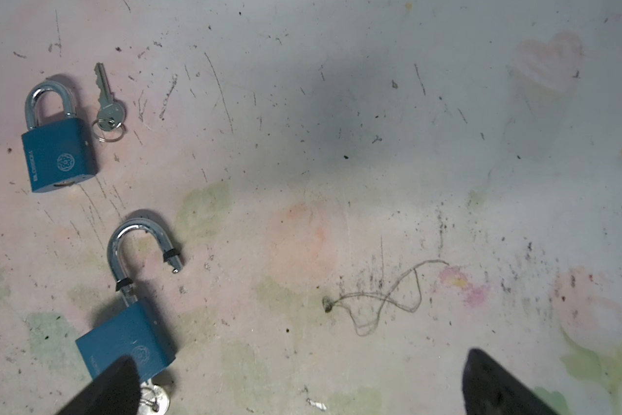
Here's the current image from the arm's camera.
**Question:** Check which is nearer my gripper tips — the lock at (x=132, y=335) or the key at (x=109, y=119).
a: the key
b: the lock
**Answer:** b

**Question:** Quick one: lateral offset from the jaws to the padlock at (x=57, y=148)?
a: 14.2 centimetres to the left
b: 14.2 centimetres to the right
**Answer:** a

**Question:** Compared with the jaws, is the shackle at (x=51, y=86) on the left or the right?
a: right
b: left
**Answer:** b

**Question:** Robot, how far forward along the gripper's axis is the padlock at (x=57, y=148) from your fingertips?
a: 12.7 centimetres
b: 20.7 centimetres
**Answer:** a

